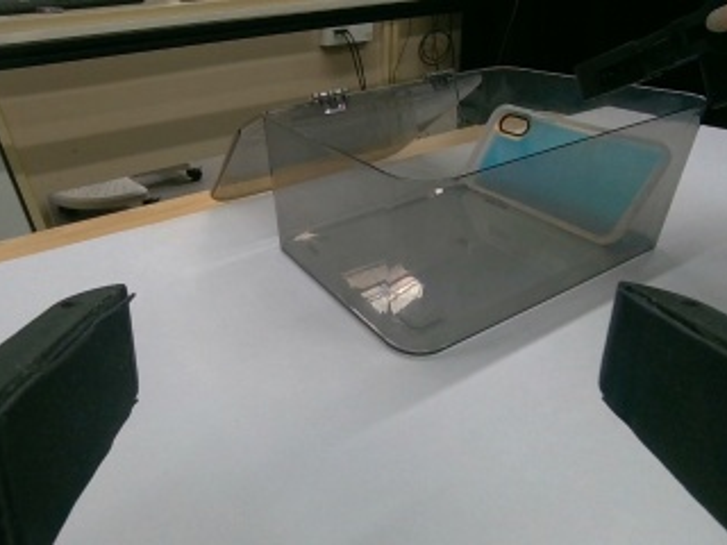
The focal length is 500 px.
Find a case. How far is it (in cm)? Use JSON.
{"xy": [441, 235], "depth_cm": 21.9}
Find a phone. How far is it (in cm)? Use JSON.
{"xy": [573, 171], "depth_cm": 24.6}
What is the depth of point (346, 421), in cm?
22.4
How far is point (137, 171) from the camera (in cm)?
140.3
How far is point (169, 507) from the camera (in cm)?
19.2
